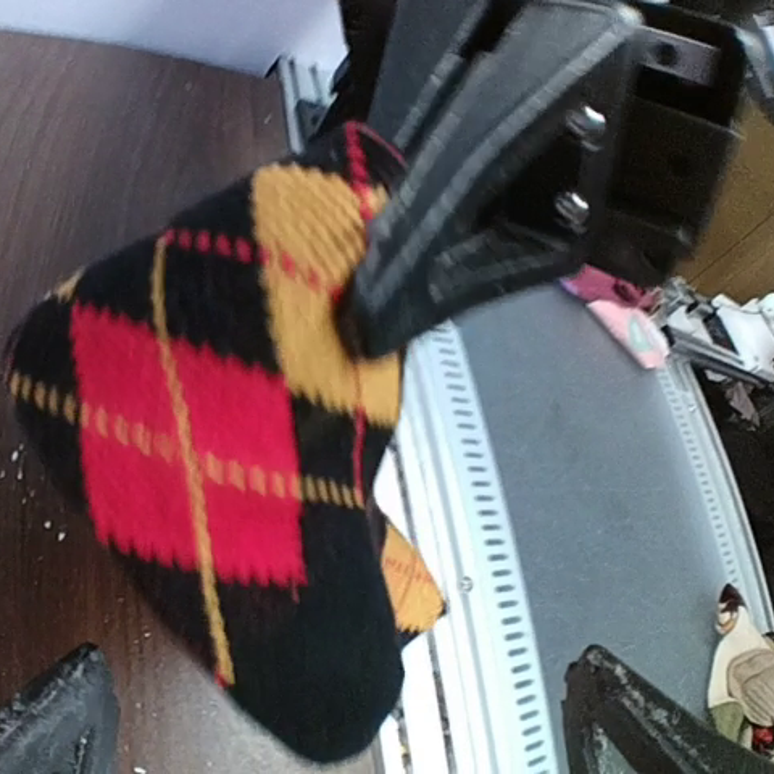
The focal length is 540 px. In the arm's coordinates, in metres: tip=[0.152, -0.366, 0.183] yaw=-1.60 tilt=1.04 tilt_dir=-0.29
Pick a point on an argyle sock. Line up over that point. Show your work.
Argyle sock: at (189, 394)
Going straight down, the gripper lands at: (341, 685)
Gap right in the picture: about -0.038 m
Gap up in the picture: about 0.036 m
Picture right, in the arm's axes = (cos(yaw), sin(yaw)) = (cos(-1.60), sin(-1.60)) = (-0.029, -1.000)
Picture up, in the arm's axes = (-sin(yaw), cos(yaw)) = (1.000, -0.029)
Move = gap right * picture right + gap up * picture up = -0.038 * (-0.029, -1.000) + 0.036 * (1.000, -0.029) = (0.037, 0.037) m
Target = tip + move = (0.152, -0.366) + (0.037, 0.037) = (0.189, -0.329) m
Distance to move = sqrt(0.037^2 + 0.037^2) = 0.052 m
Already lined up (within 0.02 m)? 0.052 >= 0.02, so no
